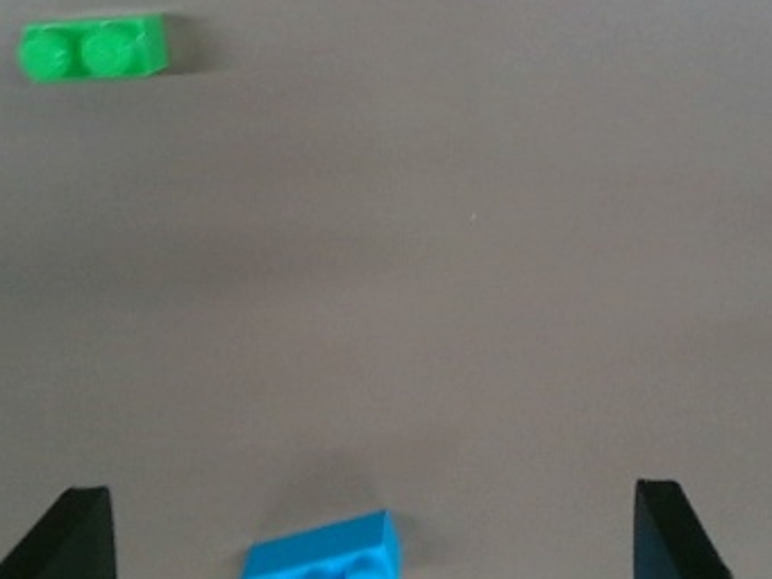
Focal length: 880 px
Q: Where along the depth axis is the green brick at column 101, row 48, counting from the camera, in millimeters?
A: approximately 447 mm
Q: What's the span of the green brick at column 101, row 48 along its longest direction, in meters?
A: approximately 0.074 m
